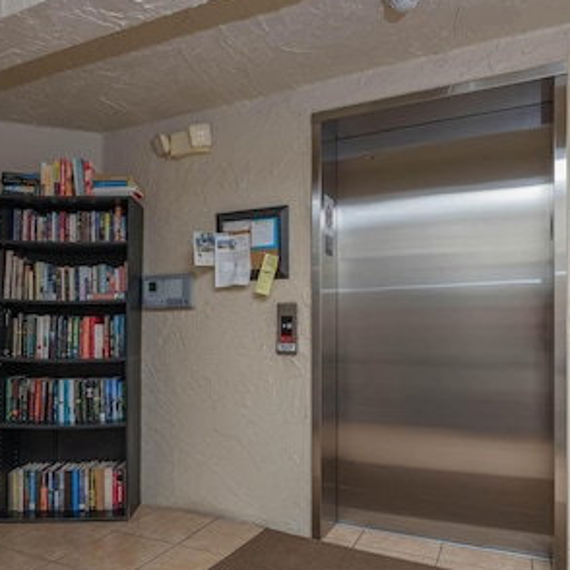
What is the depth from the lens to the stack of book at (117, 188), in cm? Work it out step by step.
Edge pixels: (91, 188), (143, 193)
Real size parallel to the image plane: about 29.7 cm
Size in pixels = sqrt((143 - 91)^2 + (193 - 188)^2) = 52 px
Focal length: about 470 px
Distance = focal length * real size / size in pixels = 470 * 29.7 / 52 = 268.4 cm
